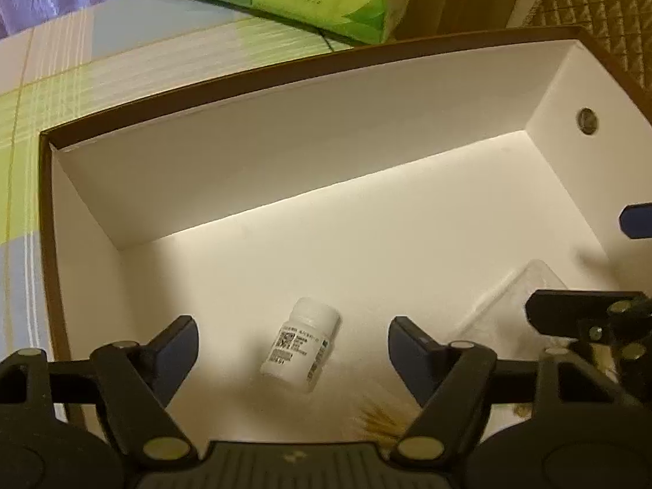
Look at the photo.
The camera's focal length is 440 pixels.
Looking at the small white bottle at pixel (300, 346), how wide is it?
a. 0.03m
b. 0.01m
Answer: a
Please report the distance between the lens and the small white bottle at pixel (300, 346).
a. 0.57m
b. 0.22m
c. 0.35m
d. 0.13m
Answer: b
